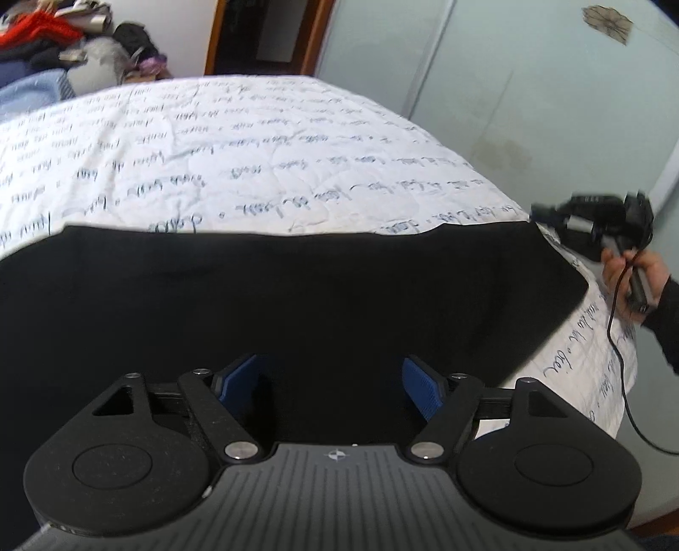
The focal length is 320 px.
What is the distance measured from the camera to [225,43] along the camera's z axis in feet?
7.82

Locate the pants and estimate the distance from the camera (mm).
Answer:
[296,296], 206 mm

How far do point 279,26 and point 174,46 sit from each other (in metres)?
1.64

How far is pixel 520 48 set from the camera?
521mm

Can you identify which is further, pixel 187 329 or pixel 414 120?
pixel 414 120

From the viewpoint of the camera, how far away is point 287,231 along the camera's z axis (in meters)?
0.26

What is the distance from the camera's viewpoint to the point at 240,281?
0.20 meters

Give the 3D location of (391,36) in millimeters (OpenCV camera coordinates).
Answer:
(201, -897, 871)

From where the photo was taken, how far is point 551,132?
542 millimetres

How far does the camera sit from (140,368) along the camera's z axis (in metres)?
0.14

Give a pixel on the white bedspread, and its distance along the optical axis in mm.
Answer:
[263,140], 363 mm

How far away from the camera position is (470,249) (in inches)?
11.66

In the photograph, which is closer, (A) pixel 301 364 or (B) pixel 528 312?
(A) pixel 301 364

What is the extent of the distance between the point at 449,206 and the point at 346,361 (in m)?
0.27

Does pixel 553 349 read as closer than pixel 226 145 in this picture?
Yes

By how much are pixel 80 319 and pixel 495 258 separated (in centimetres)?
36.1

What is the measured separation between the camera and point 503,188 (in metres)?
0.70

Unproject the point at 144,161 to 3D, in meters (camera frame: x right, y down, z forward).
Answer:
(-0.208, -0.134, 0.280)

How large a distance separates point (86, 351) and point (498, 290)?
320 mm
